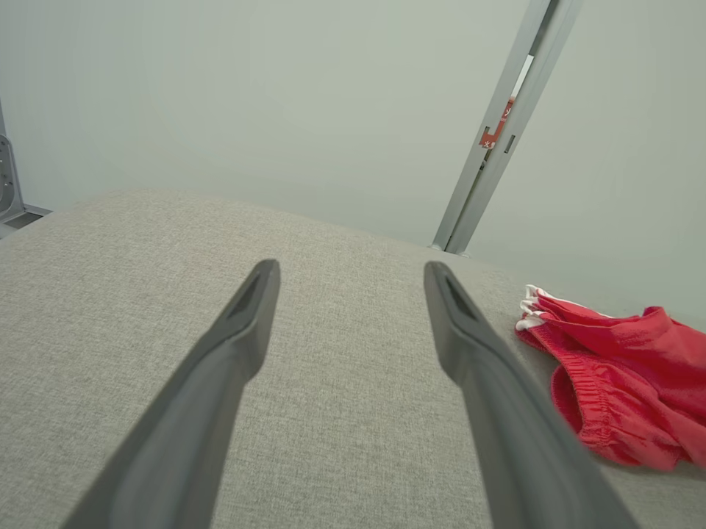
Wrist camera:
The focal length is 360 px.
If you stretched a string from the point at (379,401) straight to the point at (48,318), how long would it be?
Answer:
It comes to 23.9 cm.
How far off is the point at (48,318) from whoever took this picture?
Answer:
Roughly 24.0 cm.
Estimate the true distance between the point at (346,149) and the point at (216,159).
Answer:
It comes to 27.7 cm.
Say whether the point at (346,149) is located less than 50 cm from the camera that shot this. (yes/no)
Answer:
No
